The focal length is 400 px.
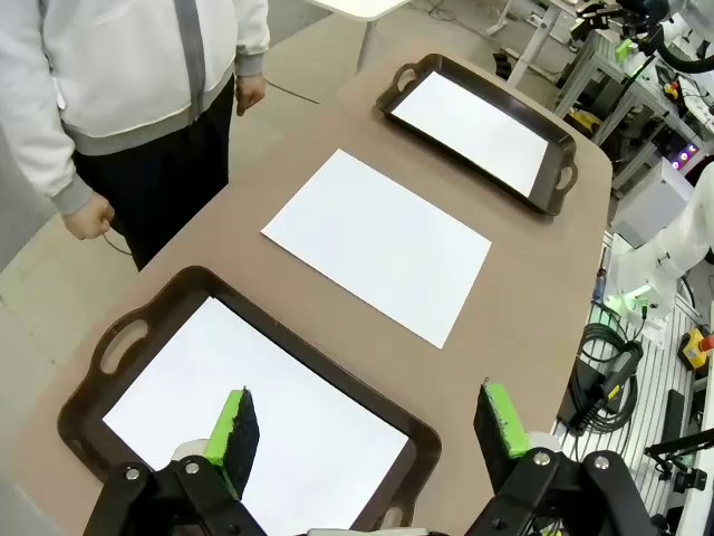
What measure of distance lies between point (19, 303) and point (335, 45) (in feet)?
7.25

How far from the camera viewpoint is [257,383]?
45.7 centimetres

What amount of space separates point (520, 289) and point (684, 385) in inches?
26.76

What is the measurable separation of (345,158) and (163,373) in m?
0.43

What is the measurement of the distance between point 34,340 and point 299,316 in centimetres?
134.8

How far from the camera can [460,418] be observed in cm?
49.2

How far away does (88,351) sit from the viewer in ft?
1.39

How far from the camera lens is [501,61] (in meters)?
2.42

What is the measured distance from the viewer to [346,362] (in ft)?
1.63

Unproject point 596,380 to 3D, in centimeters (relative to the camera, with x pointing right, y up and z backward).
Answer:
(49.5, -22.3, -70.3)

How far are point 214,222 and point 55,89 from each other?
316 mm

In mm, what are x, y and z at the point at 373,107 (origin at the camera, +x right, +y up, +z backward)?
(34, 307, -716)

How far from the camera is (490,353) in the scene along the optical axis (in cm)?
54.2

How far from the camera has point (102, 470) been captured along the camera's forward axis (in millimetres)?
357

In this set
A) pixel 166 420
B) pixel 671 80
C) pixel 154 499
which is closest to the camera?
pixel 154 499

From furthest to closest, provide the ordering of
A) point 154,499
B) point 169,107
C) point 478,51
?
point 478,51 → point 169,107 → point 154,499

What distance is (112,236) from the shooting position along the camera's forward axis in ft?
4.71

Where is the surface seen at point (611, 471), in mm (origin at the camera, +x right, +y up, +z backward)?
(66, -51, -79)

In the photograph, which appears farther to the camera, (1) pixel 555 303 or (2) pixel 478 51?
(2) pixel 478 51

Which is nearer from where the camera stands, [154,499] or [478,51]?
[154,499]

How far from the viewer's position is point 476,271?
1.960 feet

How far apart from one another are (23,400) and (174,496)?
1.58 m

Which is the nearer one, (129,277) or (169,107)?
(169,107)
